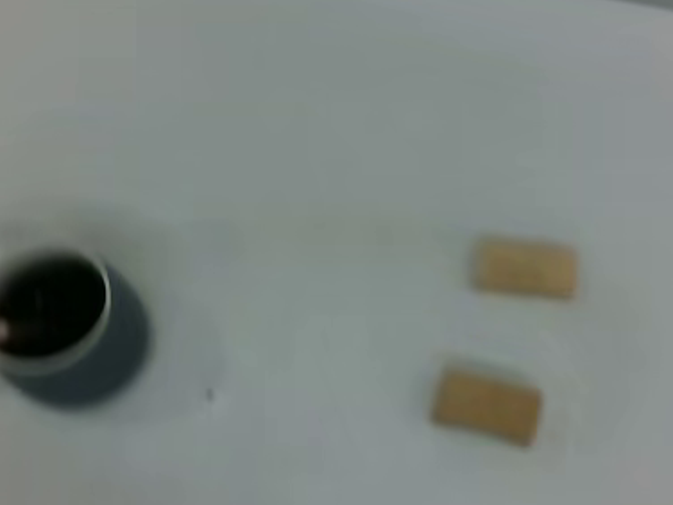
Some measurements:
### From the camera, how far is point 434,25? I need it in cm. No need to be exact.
Roughly 75 cm.

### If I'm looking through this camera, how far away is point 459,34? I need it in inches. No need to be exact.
Roughly 29 in.

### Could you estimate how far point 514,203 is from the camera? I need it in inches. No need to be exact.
Roughly 27 in.

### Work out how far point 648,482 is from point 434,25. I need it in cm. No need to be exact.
Roughly 33 cm.

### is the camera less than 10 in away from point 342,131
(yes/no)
No.

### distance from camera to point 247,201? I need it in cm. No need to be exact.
Roughly 70 cm.

